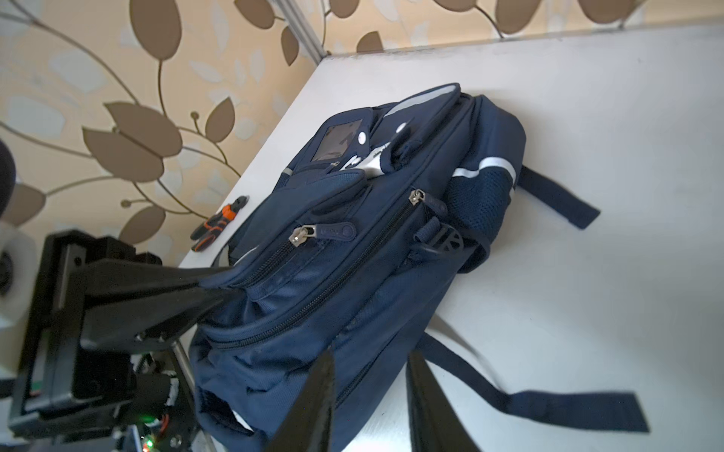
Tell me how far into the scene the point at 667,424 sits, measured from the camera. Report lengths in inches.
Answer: 7.3 inches or so.
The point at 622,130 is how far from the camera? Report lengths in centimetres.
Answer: About 28.2 centimetres from the camera.
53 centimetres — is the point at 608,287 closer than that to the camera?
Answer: yes
